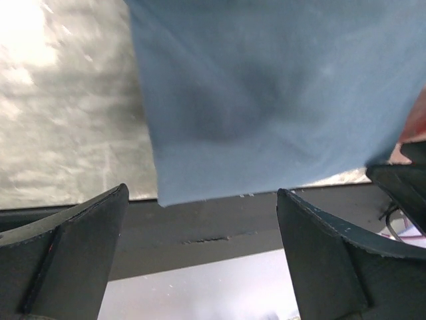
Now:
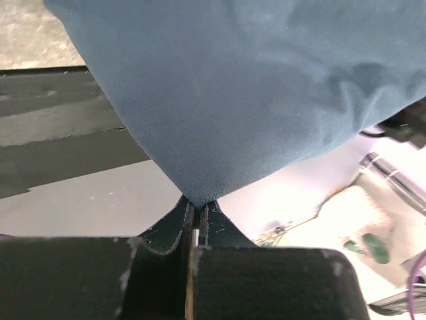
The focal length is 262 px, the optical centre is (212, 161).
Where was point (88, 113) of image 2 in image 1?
[175, 230]
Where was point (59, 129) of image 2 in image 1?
[147, 241]
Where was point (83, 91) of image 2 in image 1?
[177, 214]
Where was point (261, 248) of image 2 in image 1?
on the gripper
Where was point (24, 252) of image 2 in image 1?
on the gripper
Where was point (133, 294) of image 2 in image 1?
on the gripper
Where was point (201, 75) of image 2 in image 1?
hidden
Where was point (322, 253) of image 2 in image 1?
on the gripper
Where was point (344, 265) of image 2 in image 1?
on the gripper
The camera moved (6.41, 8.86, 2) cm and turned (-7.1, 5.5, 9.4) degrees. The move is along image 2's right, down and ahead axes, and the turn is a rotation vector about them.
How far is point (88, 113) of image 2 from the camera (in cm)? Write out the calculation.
Same point in image 1: (175, 230)
Lens distortion: small
With the camera's turn undone = (175, 230) rotated by (7.1, -5.5, -9.4) degrees = (159, 204)
Disparity in y = 204 - 113 = 91 px
Pixels from centre = 204 - 161 = 43 px
Depth = (focal length * move down - pixels from centre * move ahead) / disparity = (262 * 8.86 - 43 * 2) / 91 = (2321.32 - 86) / 91 = 2235.32 / 91 = 24.6 cm
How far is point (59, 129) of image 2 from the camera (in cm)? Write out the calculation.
Same point in image 1: (147, 241)
Lens distortion: small
With the camera's turn undone = (147, 241) rotated by (7.1, -5.5, -9.4) degrees = (134, 220)
Disparity in y = 220 - 129 = 91 px
Pixels from centre = 220 - 161 = 59 px
Depth = (focal length * move down - pixels from centre * move ahead) / disparity = (262 * 8.86 - 59 * 2) / 91 = (2321.32 - 118) / 91 = 2203.32 / 91 = 24.2 cm
